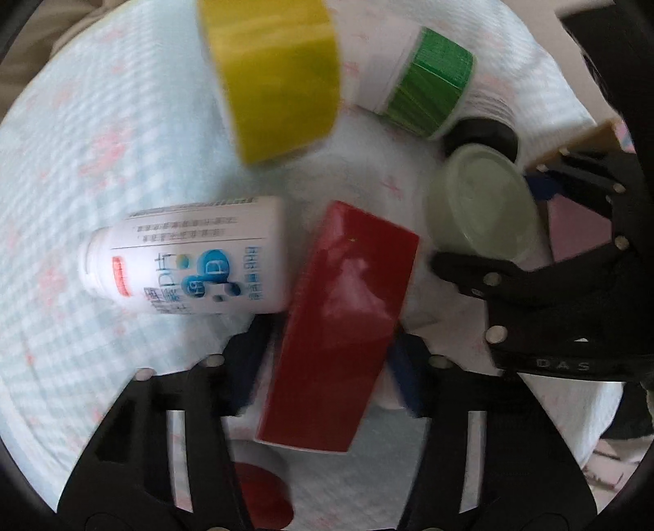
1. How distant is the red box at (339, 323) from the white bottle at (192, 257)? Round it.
0.06 metres.
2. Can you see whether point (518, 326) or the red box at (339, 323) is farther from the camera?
The red box at (339, 323).
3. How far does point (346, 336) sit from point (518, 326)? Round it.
0.06 metres.
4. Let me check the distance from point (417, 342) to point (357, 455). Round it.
0.09 metres.
